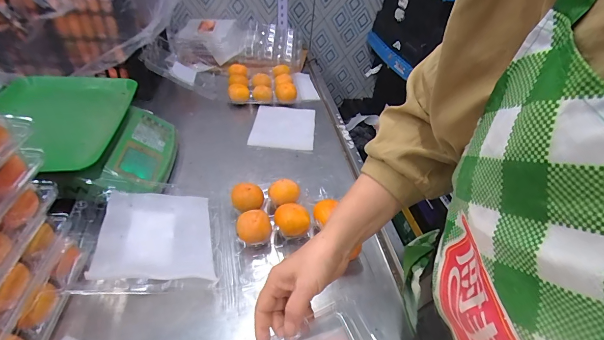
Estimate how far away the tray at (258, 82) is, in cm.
91.2
